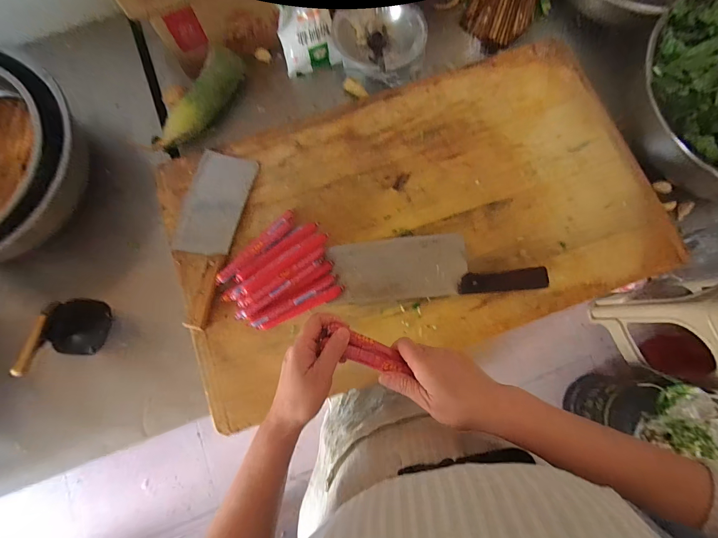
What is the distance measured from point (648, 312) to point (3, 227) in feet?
5.514

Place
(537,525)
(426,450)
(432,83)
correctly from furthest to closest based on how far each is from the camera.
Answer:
(432,83)
(426,450)
(537,525)

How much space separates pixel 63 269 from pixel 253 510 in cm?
59.5

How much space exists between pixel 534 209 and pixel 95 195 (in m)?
0.761

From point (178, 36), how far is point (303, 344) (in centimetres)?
58.1

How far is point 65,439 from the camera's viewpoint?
1.760 feet

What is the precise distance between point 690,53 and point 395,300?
0.551 metres

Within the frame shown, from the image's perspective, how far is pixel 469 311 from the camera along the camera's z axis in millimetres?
479

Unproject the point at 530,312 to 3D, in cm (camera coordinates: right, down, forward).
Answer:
(25.6, 6.4, 48.4)

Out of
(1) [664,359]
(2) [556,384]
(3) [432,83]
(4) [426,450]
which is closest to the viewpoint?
(4) [426,450]

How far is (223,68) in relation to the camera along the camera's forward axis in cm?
60.4

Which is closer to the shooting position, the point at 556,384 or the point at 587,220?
the point at 587,220

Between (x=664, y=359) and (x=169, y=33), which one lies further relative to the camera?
(x=664, y=359)

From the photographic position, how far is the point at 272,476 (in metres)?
0.309

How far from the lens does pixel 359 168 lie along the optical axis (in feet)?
1.761

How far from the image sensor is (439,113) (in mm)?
557

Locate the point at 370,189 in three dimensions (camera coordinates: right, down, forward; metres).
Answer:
(0.019, -0.130, 0.529)

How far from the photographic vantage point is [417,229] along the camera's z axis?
0.515 meters

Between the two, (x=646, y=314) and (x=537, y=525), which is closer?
(x=537, y=525)

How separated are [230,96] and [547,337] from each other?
1487 mm

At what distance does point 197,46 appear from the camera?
1.922 feet

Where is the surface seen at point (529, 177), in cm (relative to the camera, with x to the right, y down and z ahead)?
(28.1, -15.2, 53.7)

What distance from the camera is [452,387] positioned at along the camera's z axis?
1.071 feet
